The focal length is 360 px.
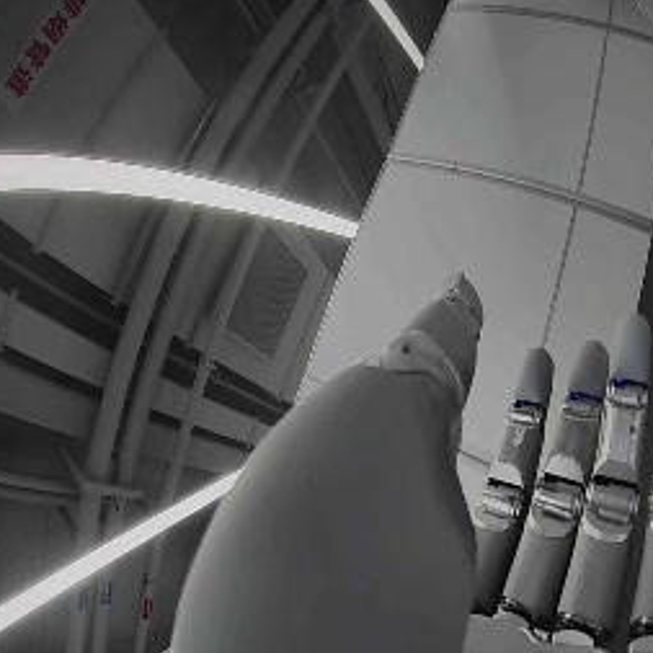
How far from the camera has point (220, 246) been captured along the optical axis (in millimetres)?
2579

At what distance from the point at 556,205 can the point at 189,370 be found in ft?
8.036

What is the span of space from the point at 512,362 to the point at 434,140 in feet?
2.842

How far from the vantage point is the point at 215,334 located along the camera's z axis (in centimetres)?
241.4

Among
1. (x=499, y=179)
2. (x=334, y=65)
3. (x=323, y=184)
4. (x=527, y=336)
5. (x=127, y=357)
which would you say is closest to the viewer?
(x=527, y=336)

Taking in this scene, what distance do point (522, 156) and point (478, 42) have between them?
634 millimetres

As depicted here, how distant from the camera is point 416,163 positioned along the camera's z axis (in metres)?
1.422

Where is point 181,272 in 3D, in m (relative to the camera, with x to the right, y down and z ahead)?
(-0.914, -0.290, 2.178)

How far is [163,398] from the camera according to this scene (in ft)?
8.003

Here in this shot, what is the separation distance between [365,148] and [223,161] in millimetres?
1654

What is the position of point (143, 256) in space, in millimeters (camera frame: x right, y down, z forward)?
(-1138, -369, 2082)

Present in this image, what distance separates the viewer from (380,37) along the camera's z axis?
3.024m

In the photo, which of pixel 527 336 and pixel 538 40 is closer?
pixel 527 336

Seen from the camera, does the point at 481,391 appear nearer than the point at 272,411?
Yes

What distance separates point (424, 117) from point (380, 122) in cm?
210.7

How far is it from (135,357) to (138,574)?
1.299 metres

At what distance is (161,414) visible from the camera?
2.505 meters

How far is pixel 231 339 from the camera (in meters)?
2.863

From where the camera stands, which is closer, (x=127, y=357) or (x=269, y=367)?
(x=127, y=357)

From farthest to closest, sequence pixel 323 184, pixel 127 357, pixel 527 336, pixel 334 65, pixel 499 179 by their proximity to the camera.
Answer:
pixel 323 184, pixel 334 65, pixel 127 357, pixel 499 179, pixel 527 336

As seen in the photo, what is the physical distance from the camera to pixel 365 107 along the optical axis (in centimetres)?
317.7

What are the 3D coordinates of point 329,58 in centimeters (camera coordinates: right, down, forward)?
(-7.4, -175.0, 264.8)

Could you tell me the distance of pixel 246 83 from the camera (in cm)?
203.0
